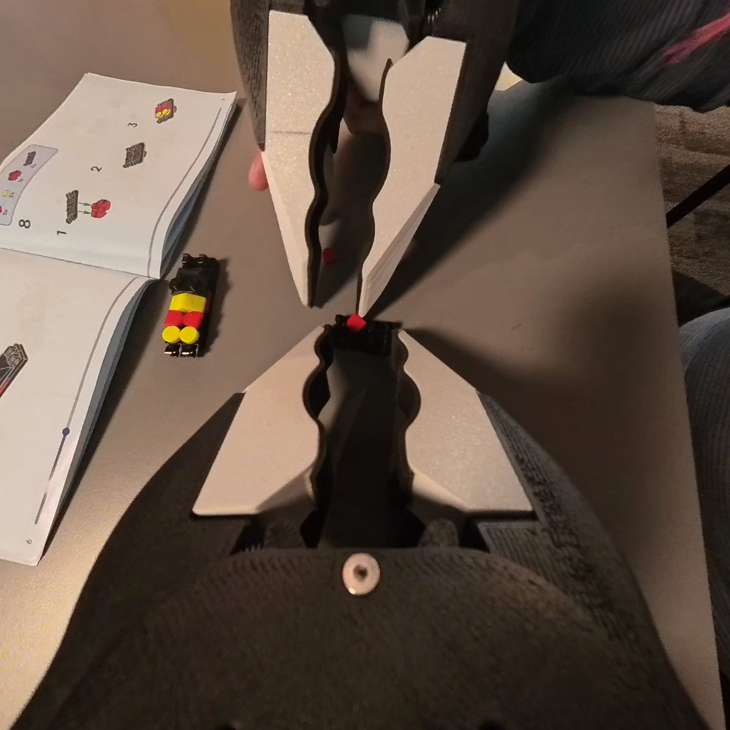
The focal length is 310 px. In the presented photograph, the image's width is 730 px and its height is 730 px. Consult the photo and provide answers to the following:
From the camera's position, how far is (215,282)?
161 mm

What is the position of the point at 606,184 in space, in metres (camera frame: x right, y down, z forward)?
(0.146, -0.110, 0.186)

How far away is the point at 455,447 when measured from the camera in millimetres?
77

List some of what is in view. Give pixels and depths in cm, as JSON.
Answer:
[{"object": "sleeve", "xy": [616, 43], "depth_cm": 17.3}, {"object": "desk", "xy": [533, 276], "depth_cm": 16.7}]

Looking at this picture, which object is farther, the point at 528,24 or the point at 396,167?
the point at 528,24

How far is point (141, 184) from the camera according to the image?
0.169 m

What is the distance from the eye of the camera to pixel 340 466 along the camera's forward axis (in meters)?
0.138

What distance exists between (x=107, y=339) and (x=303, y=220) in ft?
0.340

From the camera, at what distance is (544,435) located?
5.64 inches

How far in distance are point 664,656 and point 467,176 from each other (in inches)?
8.34

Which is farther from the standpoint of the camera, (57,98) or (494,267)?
(57,98)

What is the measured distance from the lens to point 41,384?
13.6cm

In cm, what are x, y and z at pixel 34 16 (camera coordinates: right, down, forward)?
(-23.5, -24.8, 21.8)

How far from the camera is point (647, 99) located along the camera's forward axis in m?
0.206

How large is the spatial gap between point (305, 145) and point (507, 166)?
0.449ft

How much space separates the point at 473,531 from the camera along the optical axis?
0.206 feet

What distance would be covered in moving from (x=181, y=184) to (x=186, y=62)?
0.114 metres

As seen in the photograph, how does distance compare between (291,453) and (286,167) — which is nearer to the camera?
(291,453)
